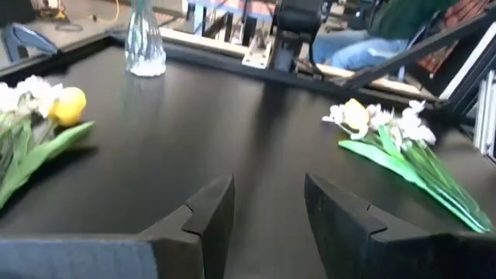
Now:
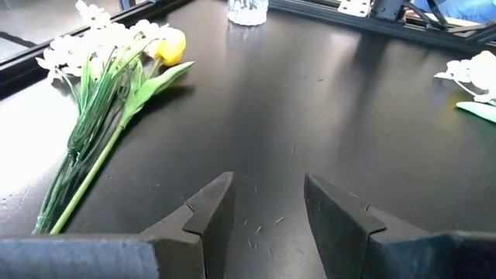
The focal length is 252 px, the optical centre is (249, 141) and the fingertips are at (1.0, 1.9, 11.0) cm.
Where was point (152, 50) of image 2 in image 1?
[44, 111]
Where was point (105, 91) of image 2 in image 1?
out of view
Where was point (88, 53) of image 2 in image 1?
out of view
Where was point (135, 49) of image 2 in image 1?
[19, 113]
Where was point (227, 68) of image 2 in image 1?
[130, 121]
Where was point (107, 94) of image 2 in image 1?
out of view
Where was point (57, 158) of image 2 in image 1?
out of view
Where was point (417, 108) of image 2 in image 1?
[309, 148]
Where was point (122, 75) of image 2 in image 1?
[3, 141]
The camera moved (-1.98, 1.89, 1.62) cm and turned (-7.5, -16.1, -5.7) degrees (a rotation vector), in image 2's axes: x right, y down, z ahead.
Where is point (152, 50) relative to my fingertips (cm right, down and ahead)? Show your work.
In image 1: (44, 111)
Lens distortion: small
Corrected for the turn = (44, 111) rotated by (7.5, 16.1, 5.7) degrees = (143, 70)
Disparity in y = 70 - 50 = 20 px
Pixels from centre = 70 - 141 = -71 px
Depth = (focal length * move down - pixels from centre * move ahead) / disparity = (252 * 1.89 - (-71) * 1.62) / 20 = (476.28 - (-115.02)) / 20 = 591.3 / 20 = 29.6 cm
Right of the camera: about -11.6 cm
Down from the camera: about -10.8 cm
From the fingertips = (right, down, depth) - fingertips = (-11.6, -10.8, 29.6) - (1.0, 1.9, 11.0) = (-12.6, -12.7, 18.6) cm
Between the fingers? no
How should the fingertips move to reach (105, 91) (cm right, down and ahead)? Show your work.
In image 1: out of view, so can't triangulate
Depth by eye: about 23.7 cm
Right of the camera: about -13.7 cm
Down from the camera: about -4.8 cm
From the fingertips = (right, down, depth) - fingertips = (-13.7, -4.8, 23.7) - (1.0, 1.9, 11.0) = (-14.7, -6.7, 12.7) cm
Between the fingers? no
